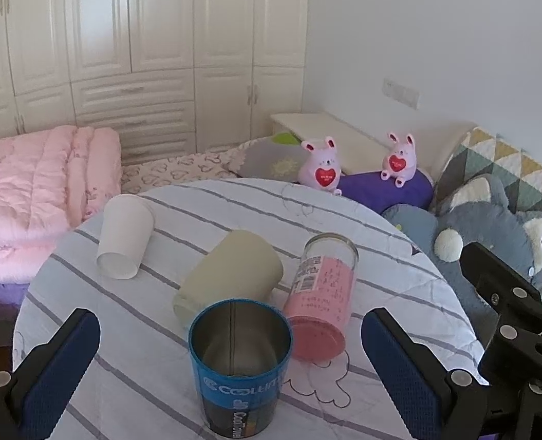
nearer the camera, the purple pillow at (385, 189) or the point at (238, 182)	The point at (238, 182).
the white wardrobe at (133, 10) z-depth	146.1 centimetres.
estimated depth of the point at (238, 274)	30.1 centimetres.
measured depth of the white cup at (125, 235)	34.2 centimetres.
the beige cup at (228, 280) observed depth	29.3 centimetres.
